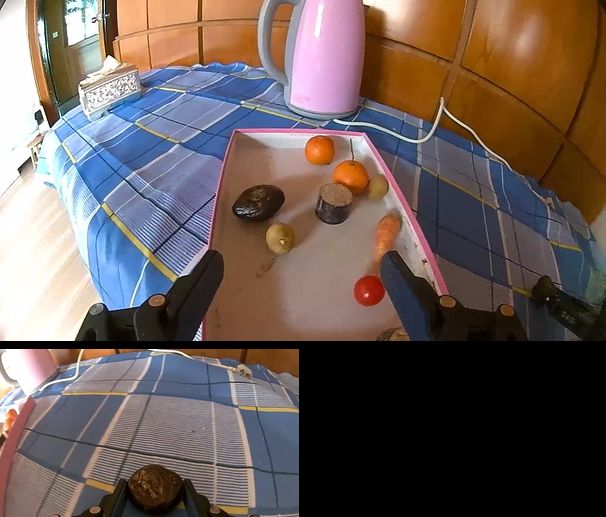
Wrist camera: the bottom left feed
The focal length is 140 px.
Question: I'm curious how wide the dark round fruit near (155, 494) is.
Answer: 4.2 cm

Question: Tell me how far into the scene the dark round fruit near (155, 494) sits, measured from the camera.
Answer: 10.1 cm

